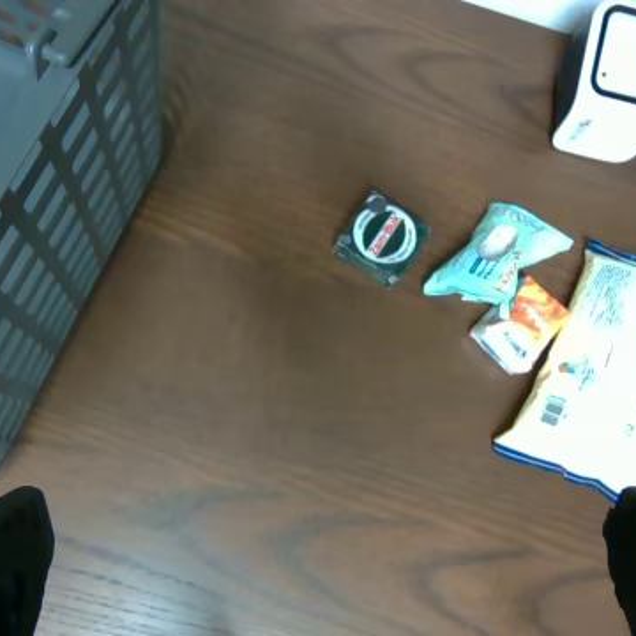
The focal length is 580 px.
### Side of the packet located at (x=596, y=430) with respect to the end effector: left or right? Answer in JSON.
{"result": "right"}

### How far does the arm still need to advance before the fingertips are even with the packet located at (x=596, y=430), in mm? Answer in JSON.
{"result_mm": 287}

